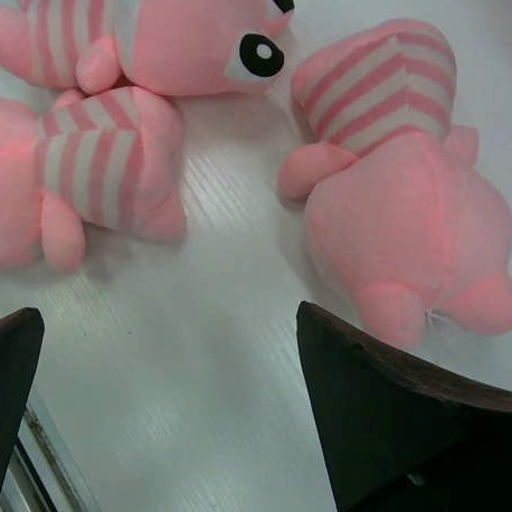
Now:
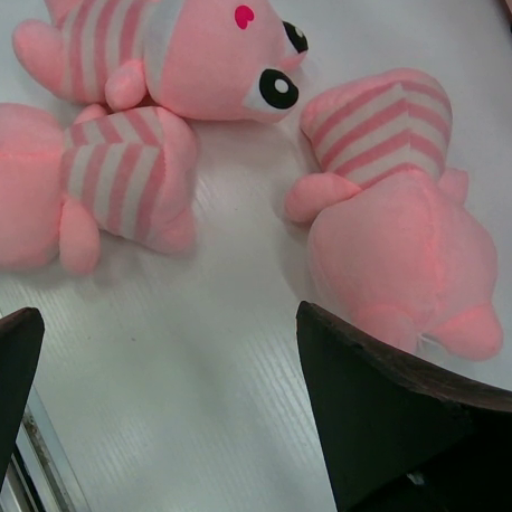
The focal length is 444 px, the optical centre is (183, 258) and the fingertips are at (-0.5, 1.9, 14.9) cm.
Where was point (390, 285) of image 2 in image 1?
[393, 261]
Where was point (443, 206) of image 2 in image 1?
[448, 170]
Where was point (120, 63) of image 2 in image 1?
[90, 42]
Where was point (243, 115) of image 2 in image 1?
[224, 87]
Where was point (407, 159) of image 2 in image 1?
[406, 120]
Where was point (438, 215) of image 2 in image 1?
[443, 180]
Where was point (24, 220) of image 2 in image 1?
[1, 219]
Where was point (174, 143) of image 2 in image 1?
[152, 125]
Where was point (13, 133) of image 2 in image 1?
out of view
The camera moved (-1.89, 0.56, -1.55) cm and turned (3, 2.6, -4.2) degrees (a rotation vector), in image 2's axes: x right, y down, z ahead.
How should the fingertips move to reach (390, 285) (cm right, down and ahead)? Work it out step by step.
In image 1: (393, 261)
Lens distortion: small
With the camera's turn undone = (393, 261) rotated by (-3, -2.6, 4.2) degrees = (368, 298)
Parallax in x = 368 − 390 = -22 px
Pixels from centre = 368 − 183 = 185 px
Depth = (focal length × move right − pixels from centre × move ahead) ÷ parallax = (444 × (-1.89) − 185 × (-1.55)) ÷ (-22) = (-839.16 − (-286.75)) ÷ (-22) = -552.41 ÷ (-22) = 25.1 cm
Right of the camera = (x − centre x) × depth ÷ focal length = (390 − 183) × 25.1 ÷ 444 = 11.7 cm
Down from the camera = (y − centre y) × depth ÷ focal length = (285 − 258) × 25.1 ÷ 444 = 1.5 cm
From the fingertips = (right, down, depth) − fingertips = (11.7, 1.5, 25.1) − (-0.5, 1.9, 14.9) = (12.2, -0.4, 10.2) cm
Between the fingers? no
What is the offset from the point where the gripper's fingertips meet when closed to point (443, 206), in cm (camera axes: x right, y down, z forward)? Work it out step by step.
In image 1: (448, 170)
Lens distortion: small
With the camera's turn undone = (448, 170) rotated by (-3, -2.6, 4.2) degrees = (424, 214)
Parallax in x = 424 − 443 = -19 px
Pixels from centre = 424 − 183 = 241 px
Depth = (focal length × move right − pixels from centre × move ahead) ÷ parallax = (444 × (-1.89) − 241 × (-1.55)) ÷ (-19) = (-839.16 − (-373.55)) ÷ (-19) = -465.61 ÷ (-19) = 24.5 cm
Right of the camera ≈ 14.5 cm
Down from the camera ≈ -2.9 cm
From the fingertips = (right, down, depth) − fingertips = (14.5, -2.9, 24.5) − (-0.5, 1.9, 14.9) = (15.0, -4.8, 9.6) cm
Between the fingers? no
